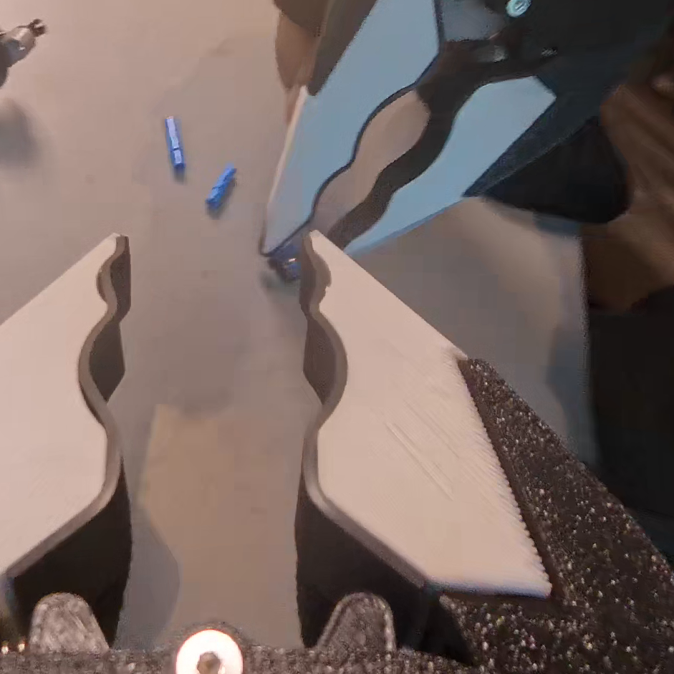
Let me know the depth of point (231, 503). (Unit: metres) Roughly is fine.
I'd say 0.19 metres.
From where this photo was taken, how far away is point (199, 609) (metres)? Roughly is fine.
0.17 metres.
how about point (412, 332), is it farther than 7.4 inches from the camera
no
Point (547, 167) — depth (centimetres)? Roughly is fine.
Roughly 37 centimetres from the viewpoint.
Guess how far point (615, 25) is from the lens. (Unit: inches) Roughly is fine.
About 7 inches.
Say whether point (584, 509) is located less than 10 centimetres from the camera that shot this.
yes
